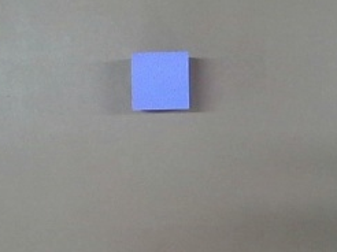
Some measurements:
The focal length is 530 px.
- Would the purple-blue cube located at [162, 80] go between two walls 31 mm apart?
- no
